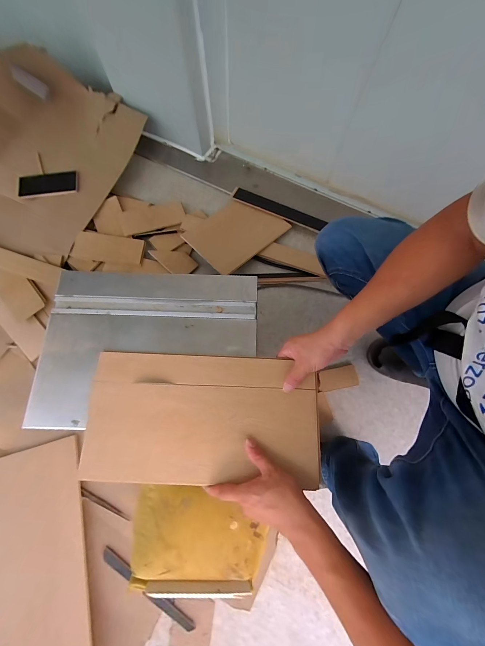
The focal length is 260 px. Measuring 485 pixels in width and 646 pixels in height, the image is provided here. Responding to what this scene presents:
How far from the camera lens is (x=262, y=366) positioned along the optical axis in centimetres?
46.9

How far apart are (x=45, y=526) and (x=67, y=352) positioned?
534mm

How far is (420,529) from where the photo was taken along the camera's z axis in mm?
245

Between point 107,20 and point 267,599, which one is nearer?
point 267,599

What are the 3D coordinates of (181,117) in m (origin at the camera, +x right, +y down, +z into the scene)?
(-0.226, -0.762, 0.960)

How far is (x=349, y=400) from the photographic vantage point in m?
0.745

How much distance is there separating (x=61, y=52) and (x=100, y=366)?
1099 mm

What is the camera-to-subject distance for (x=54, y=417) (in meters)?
0.451

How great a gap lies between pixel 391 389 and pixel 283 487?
53.5 cm

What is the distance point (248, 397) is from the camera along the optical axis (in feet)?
1.490

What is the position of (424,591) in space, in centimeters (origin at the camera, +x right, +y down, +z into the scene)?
(15.6, 23.0, 22.1)

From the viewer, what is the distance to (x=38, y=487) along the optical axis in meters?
0.684

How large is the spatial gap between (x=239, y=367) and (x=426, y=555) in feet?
1.046

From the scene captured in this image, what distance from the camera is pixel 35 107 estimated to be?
3.160ft

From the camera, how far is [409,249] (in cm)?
39.4

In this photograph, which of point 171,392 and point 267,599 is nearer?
point 171,392

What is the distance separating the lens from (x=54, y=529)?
0.661 metres

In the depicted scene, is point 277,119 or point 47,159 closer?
point 277,119

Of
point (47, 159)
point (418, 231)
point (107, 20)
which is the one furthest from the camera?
point (47, 159)

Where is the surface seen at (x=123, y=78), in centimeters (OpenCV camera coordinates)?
(-40.6, -83.1, 87.8)

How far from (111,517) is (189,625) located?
301 millimetres

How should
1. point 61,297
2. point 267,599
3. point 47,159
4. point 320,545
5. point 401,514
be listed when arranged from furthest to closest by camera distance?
point 47,159 → point 267,599 → point 61,297 → point 320,545 → point 401,514

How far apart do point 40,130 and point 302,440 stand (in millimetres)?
1306
